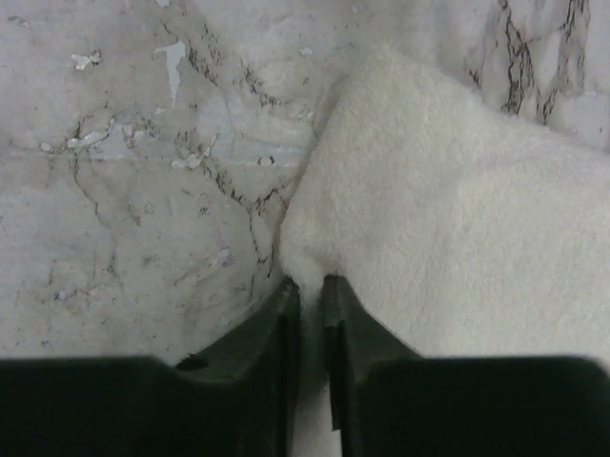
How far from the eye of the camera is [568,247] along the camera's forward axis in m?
0.156

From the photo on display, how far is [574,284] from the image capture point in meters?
0.159

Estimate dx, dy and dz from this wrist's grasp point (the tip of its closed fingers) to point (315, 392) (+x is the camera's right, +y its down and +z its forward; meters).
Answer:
(0.000, 0.040, 0.000)

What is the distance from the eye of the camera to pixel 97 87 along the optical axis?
13.4cm

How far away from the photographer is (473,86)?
15.7cm

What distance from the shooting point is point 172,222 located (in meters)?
0.143

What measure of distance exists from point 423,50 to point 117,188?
0.119 metres

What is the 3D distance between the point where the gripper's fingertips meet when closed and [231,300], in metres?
0.031

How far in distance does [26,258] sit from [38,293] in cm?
1.2

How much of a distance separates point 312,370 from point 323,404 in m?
0.014

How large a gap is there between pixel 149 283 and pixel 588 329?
0.573 feet

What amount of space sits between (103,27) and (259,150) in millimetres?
60

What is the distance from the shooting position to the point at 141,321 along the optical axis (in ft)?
0.477

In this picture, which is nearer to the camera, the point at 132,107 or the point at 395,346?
the point at 395,346

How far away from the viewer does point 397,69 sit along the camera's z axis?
0.446 feet

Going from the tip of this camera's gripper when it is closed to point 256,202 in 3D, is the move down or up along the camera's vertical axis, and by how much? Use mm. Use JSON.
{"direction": "up", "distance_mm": 29}

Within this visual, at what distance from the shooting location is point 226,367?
69 millimetres

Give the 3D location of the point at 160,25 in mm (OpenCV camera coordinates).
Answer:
(-46, -65, 135)

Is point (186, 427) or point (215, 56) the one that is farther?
point (215, 56)

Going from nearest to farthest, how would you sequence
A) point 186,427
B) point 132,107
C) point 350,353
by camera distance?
1. point 186,427
2. point 350,353
3. point 132,107

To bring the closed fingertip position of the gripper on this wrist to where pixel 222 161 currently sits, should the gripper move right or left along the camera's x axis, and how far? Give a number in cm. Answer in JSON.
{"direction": "left", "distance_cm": 3.2}

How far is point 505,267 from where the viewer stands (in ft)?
0.507

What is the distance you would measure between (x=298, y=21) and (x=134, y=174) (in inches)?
2.99

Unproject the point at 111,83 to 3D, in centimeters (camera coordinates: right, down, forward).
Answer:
(-6.1, -4.6, 13.5)

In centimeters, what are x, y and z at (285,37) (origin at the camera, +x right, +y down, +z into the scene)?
(-0.6, -6.6, 14.2)

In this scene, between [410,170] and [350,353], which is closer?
[350,353]

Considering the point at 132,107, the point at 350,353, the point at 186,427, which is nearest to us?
the point at 186,427
